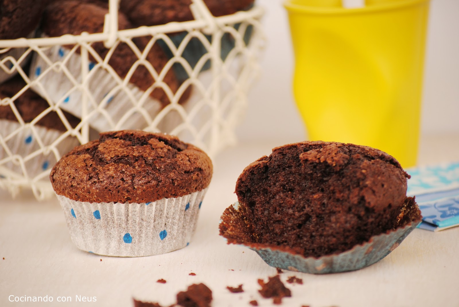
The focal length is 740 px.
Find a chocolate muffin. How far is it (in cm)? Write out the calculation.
Location: (321, 199)
Edge pixels: (227, 209), (406, 188)
Apparent size = √((406 - 227)² + (209 - 188)²) = 180 px
True size ≈ 7.3 cm
Depth = focal length × true size / apparent size = 740 × 7.3 / 180 = 30.0 cm
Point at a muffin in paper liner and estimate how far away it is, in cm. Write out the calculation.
Location: (311, 265)
Edge pixels: (221, 235), (393, 250)
Apparent size = √((393 - 221)² + (250 - 235)²) = 173 px
True size ≈ 6.9 cm
Depth = focal length × true size / apparent size = 740 × 6.9 / 173 = 29.5 cm
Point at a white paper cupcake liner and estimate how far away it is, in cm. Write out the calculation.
Location: (132, 225)
Edge pixels: (68, 226), (196, 222)
Apparent size = √((196 - 68)² + (226 - 222)²) = 128 px
True size ≈ 5.6 cm
Depth = focal length × true size / apparent size = 740 × 5.6 / 128 = 32.4 cm
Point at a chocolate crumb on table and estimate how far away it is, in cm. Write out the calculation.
Location: (274, 289)
Edge pixels: (258, 281), (291, 296)
Apparent size = √((291 - 258)² + (296 - 281)²) = 36 px
True size ≈ 1.4 cm
Depth = focal length × true size / apparent size = 740 × 1.4 / 36 = 28.8 cm
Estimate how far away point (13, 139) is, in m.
0.380
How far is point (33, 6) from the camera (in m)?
0.356
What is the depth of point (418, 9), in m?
0.415
